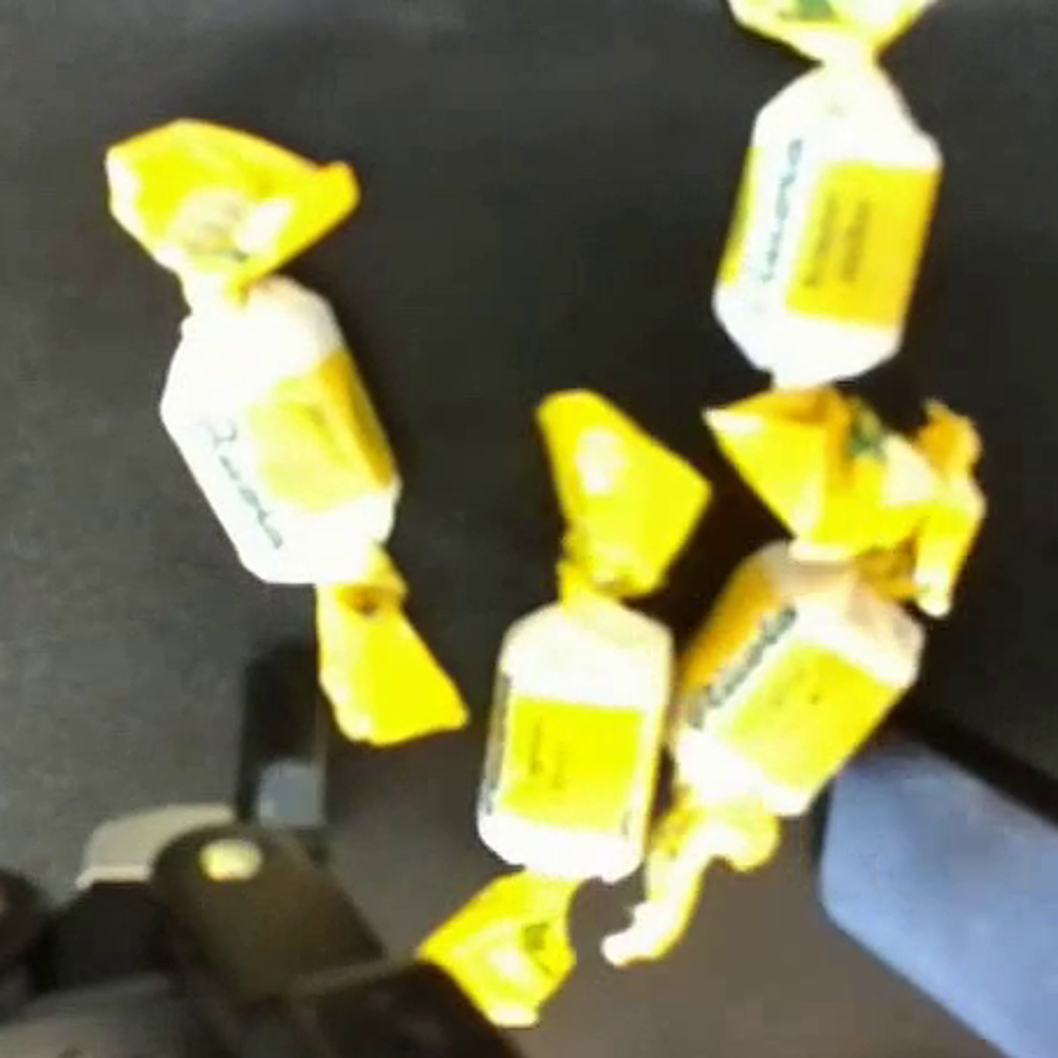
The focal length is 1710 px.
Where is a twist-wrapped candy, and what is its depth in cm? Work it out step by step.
Location: (233, 201)
Endpoints: (218, 127), (359, 741)
Span in the image = √((359 − 218)² + (741 − 127)²) = 630 px
Actual span ≈ 5.5 cm
Depth = focal length × actual span / span in the image = 1710 × 5.5 / 630 = 14.9 cm
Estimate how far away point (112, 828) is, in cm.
17.0
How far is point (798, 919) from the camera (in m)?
0.17
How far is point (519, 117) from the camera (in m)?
0.15
